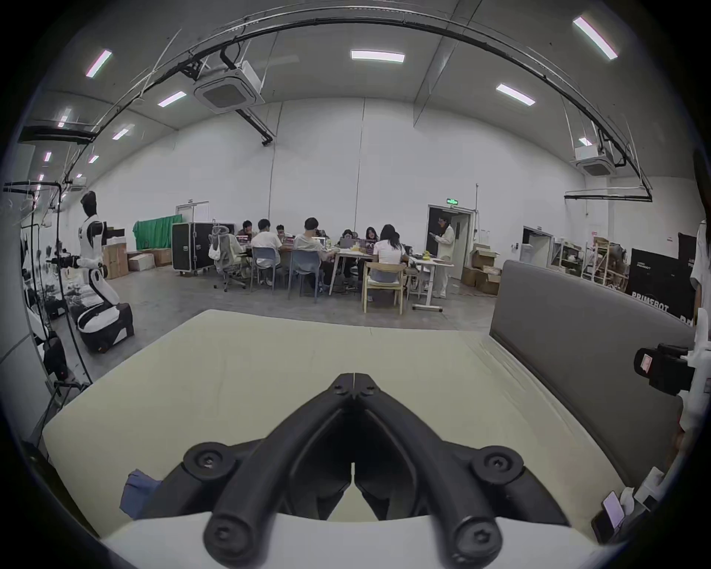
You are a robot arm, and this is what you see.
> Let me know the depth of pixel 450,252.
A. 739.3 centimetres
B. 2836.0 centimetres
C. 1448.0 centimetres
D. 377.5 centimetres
D
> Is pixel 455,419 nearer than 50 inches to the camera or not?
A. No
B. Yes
B
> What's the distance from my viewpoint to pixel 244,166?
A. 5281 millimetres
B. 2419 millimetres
A
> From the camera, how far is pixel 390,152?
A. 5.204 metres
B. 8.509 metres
A
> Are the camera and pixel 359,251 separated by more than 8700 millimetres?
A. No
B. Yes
A
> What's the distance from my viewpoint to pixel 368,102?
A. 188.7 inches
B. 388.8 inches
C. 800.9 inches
A
